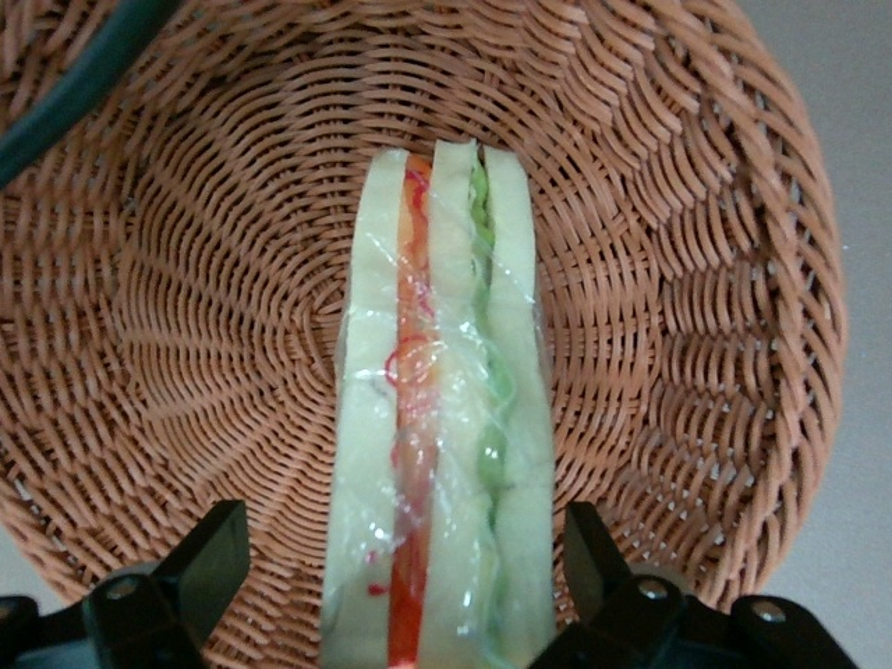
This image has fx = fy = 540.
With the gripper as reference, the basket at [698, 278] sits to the right.
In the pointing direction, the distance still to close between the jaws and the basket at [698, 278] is 1.7 cm.
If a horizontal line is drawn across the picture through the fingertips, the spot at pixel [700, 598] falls below it.
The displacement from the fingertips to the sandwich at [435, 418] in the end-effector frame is 0.9 cm to the right, 4.2 cm up and 3.6 cm back.
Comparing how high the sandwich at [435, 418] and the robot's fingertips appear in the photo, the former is higher.
